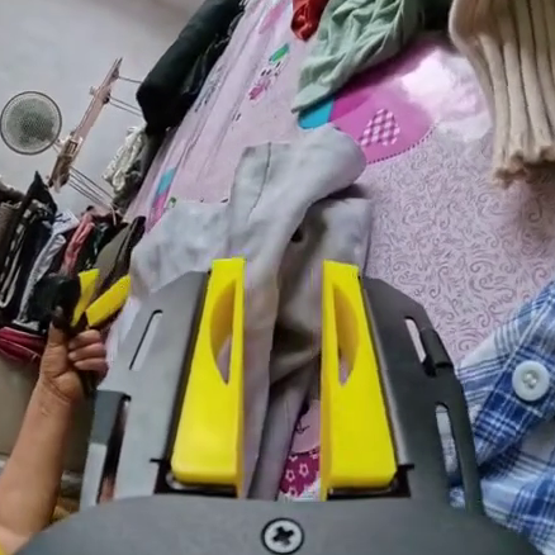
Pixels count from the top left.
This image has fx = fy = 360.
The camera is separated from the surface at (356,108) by 26 cm.
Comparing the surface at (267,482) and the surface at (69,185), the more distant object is the surface at (69,185).
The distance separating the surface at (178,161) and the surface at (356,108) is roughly 62 cm.
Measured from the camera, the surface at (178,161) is 79 cm away.
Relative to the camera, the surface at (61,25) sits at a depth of 152 cm.
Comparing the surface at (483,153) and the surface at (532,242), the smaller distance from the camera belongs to the surface at (532,242).
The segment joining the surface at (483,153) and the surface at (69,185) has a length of 171 cm.
